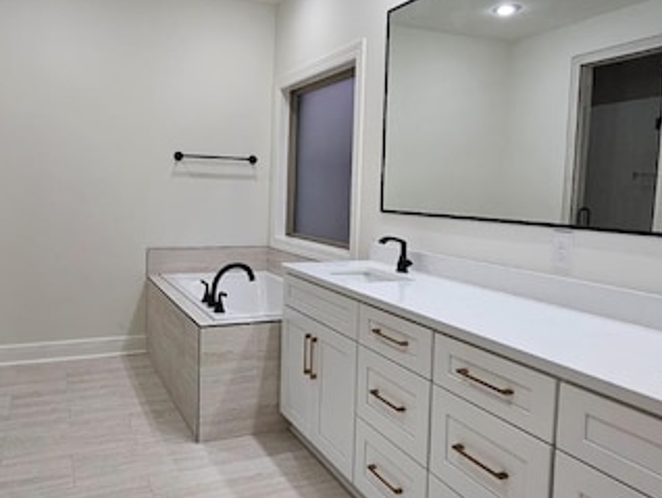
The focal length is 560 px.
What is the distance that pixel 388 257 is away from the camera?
279 cm

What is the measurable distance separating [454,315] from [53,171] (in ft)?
9.59

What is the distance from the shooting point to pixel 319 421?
2.37m

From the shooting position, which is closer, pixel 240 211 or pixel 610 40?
pixel 610 40

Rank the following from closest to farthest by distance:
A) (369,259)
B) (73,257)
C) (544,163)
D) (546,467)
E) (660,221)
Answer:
(546,467) → (660,221) → (544,163) → (369,259) → (73,257)

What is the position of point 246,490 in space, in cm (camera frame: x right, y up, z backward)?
(-35, -97, -226)

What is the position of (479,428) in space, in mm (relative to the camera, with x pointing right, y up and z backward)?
(377, -463, -1508)

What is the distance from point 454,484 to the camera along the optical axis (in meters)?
1.61

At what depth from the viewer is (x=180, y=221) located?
155 inches

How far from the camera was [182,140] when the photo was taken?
387 centimetres

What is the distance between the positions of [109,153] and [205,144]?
2.18ft

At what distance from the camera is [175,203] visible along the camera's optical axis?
391 centimetres

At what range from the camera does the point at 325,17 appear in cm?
337

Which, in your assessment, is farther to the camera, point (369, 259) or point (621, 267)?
point (369, 259)

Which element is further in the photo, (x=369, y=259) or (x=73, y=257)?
(x=73, y=257)

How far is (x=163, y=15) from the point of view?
12.2 feet

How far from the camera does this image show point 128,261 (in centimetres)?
379

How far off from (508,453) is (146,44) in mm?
3403

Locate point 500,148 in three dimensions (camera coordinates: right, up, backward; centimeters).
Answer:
(65, 39, -224)

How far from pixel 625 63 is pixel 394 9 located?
1242 millimetres

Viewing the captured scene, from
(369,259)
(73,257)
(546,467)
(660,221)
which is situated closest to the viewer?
(546,467)

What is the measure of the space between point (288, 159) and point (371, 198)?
1.24 metres

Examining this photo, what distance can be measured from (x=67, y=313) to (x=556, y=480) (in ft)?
10.8
